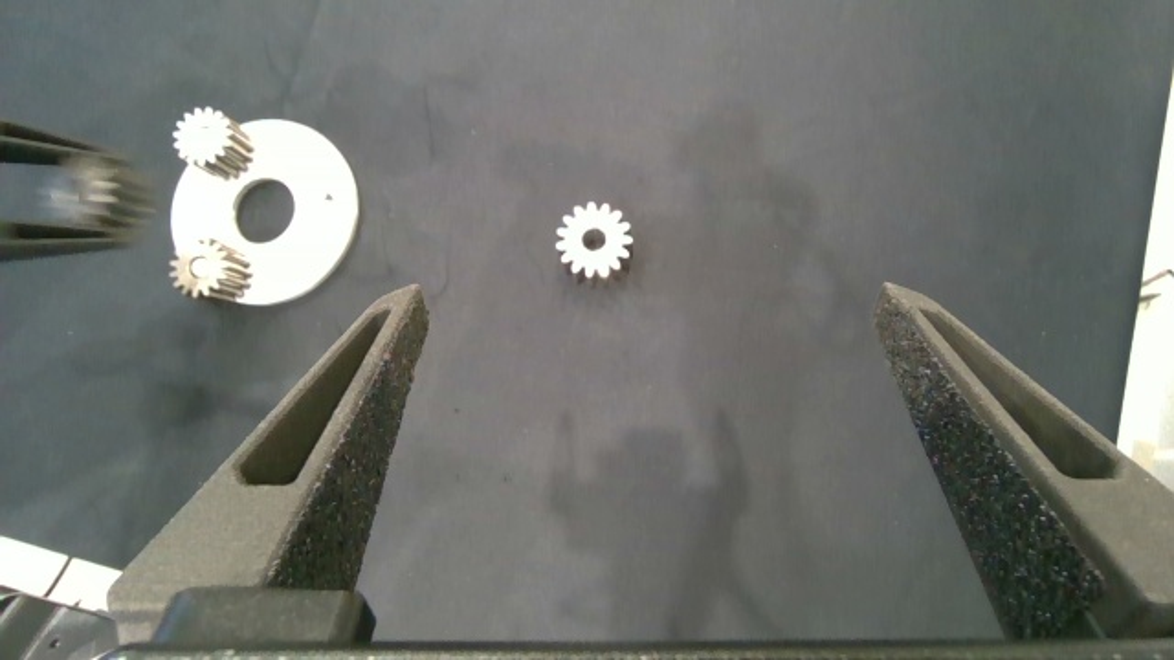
Width-wise, the small gear near (597, 239) comes in at 0.05m.
The actual distance between the white disc near (296, 259) and the small gear near (597, 239) is close to 0.22m.
From where the picture was taken, the small gear near (597, 239) is about 0.41m away.
